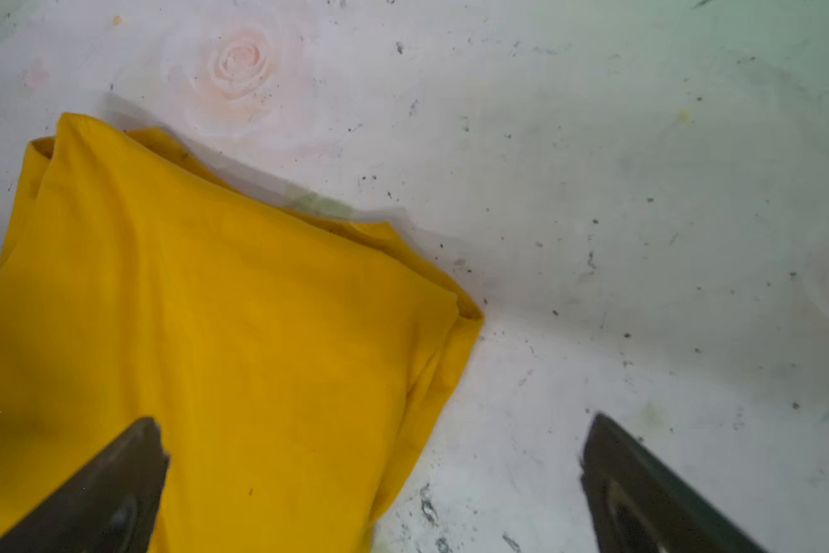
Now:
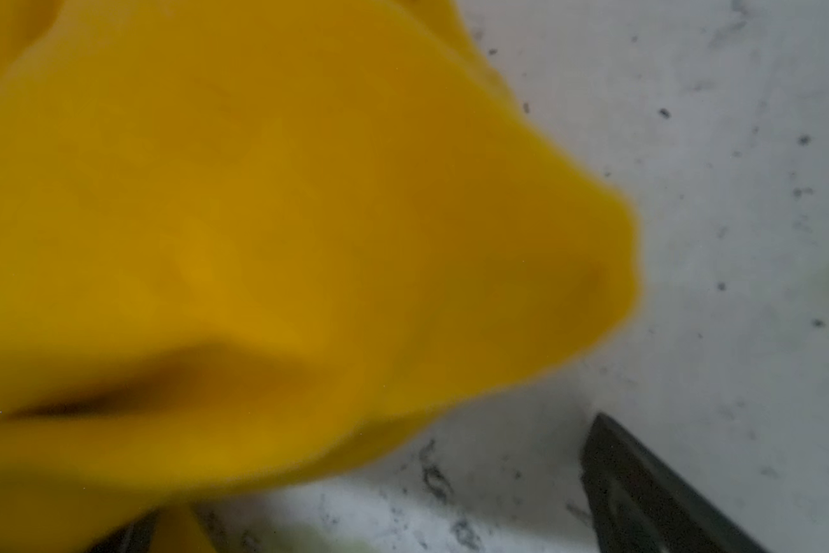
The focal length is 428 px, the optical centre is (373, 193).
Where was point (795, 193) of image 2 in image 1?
[624, 364]
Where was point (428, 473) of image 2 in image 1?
[424, 504]
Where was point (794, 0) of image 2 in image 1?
[618, 264]
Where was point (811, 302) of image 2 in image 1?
[635, 426]
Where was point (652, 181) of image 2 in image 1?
[550, 348]
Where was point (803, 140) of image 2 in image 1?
[626, 335]
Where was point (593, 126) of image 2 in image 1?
[519, 315]
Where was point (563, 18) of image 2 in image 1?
[505, 259]
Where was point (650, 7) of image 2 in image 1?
[547, 258]
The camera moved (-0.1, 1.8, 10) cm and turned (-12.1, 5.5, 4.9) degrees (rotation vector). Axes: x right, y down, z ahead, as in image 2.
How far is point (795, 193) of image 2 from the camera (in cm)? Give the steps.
Match in image 1: (624, 364)
Lens distortion: small, but non-square pixels can throw off triangulation
Depth ≈ 8.9 cm
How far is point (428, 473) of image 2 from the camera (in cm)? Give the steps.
Match in image 1: (424, 504)
Lens distortion: small, but non-square pixels can throw off triangulation
Depth ≈ 10.2 cm
